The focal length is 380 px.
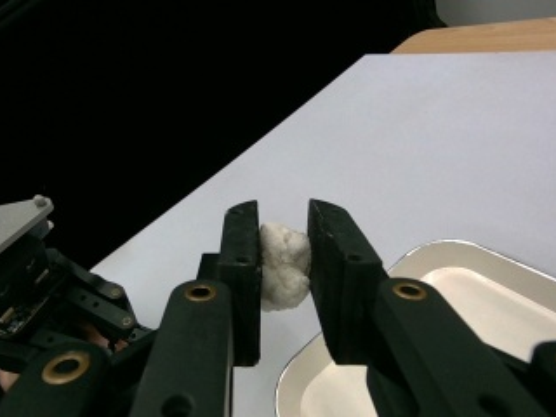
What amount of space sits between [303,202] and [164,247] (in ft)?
0.59

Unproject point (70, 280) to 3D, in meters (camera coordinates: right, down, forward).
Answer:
(-0.125, 0.043, 0.218)

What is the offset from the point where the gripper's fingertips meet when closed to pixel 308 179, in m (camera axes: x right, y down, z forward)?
(0.030, -0.036, 0.285)

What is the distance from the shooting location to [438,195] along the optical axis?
291mm

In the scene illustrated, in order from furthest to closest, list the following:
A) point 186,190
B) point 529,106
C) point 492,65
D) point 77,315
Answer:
point 186,190 > point 492,65 > point 529,106 > point 77,315

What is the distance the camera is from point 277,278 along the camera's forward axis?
0.308ft

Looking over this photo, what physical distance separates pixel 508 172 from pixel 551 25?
0.806ft

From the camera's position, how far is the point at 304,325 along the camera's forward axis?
0.856ft

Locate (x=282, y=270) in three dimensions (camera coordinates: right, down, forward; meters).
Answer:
(0.001, 0.015, 0.095)

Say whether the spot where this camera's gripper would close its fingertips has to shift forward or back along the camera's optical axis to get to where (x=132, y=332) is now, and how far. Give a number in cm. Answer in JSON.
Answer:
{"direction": "forward", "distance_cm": 9.4}

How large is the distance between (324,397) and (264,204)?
0.22m

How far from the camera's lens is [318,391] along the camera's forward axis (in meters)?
0.22

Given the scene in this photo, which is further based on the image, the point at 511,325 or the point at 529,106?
the point at 529,106

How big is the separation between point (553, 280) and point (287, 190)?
9.96 inches

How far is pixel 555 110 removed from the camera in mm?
298

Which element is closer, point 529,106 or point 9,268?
point 9,268

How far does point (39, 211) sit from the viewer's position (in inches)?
7.19

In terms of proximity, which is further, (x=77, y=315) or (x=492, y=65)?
(x=492, y=65)

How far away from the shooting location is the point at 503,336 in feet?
0.64

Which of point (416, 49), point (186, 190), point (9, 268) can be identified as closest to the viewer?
point (9, 268)

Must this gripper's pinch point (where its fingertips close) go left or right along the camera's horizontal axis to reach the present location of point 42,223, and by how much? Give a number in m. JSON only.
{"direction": "left", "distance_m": 0.132}

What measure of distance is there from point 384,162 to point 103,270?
1.199ft

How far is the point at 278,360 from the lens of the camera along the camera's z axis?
0.25 m

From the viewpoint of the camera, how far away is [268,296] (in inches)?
3.68

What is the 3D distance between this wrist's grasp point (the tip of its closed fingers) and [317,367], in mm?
145

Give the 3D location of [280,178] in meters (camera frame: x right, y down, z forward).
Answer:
(0.002, -0.034, 0.428)

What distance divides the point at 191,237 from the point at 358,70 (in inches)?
13.16
